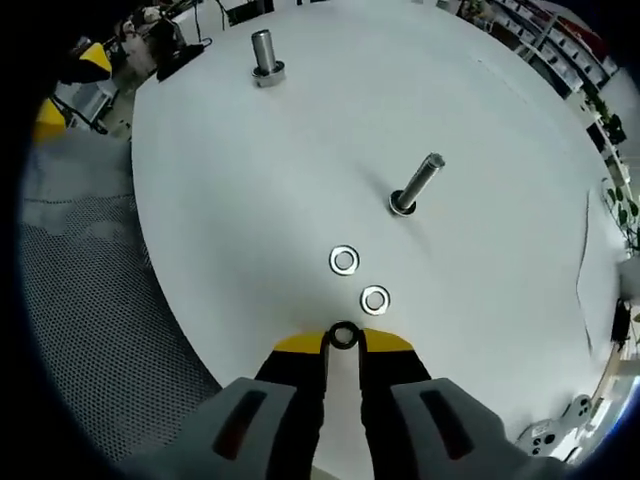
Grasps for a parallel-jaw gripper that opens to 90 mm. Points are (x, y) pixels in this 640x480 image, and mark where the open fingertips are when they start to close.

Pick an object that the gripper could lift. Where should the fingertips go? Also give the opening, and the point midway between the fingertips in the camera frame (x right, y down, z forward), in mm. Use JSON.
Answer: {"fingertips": [[401, 166], [432, 209]], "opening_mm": 31, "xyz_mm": [48, -30, 114]}

